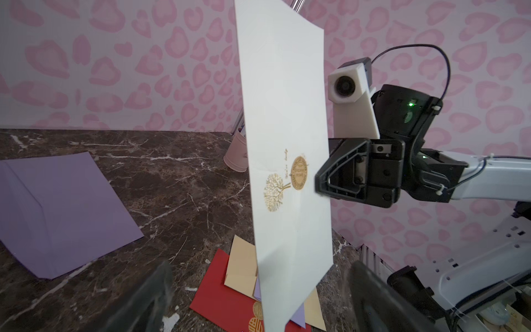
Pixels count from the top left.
[request] Output the position of the round gold seal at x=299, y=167 minus the position of the fingertips, along camera axes x right, y down, z forward, in inches.
[reply] (1.2, -1.9, 2.0)
